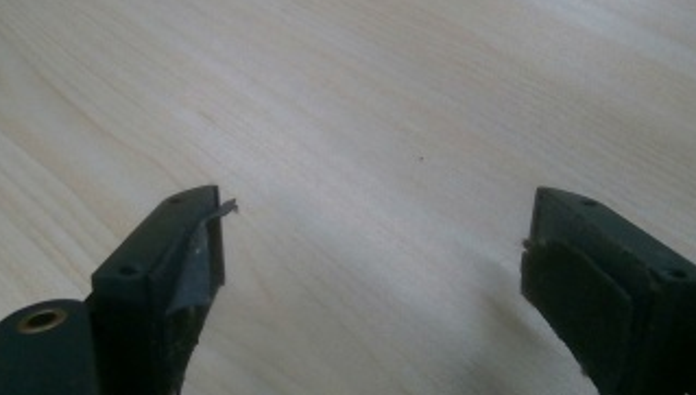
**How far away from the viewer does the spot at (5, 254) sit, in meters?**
Roughly 0.133m from the viewpoint.

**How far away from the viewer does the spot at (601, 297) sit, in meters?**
Roughly 0.073m from the viewpoint.

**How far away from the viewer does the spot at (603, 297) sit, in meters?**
Roughly 0.072m from the viewpoint.

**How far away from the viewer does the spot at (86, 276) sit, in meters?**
Roughly 0.129m from the viewpoint.

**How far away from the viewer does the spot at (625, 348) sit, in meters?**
Roughly 0.068m from the viewpoint.

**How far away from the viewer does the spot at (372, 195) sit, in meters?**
Roughly 0.134m from the viewpoint.

